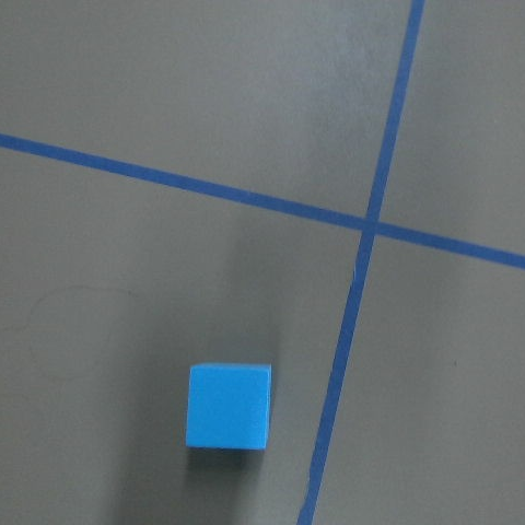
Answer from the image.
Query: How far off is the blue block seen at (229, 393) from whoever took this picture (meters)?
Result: approximately 0.318m
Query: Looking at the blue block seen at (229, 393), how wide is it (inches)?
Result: approximately 2.0in
